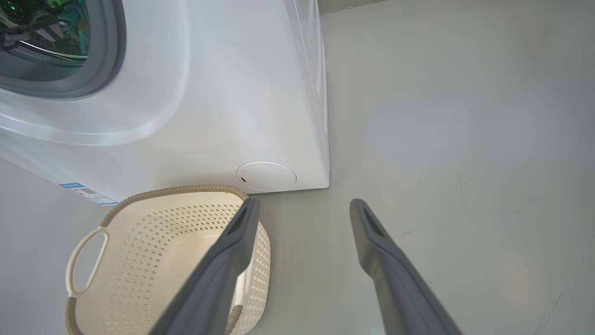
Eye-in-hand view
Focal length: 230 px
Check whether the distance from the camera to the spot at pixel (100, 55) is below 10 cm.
no
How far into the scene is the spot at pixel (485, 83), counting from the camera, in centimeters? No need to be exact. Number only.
48
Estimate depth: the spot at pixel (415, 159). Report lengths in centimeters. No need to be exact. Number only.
43
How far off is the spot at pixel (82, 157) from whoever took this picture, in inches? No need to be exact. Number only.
14
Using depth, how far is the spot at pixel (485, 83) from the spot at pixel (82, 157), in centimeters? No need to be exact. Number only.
79
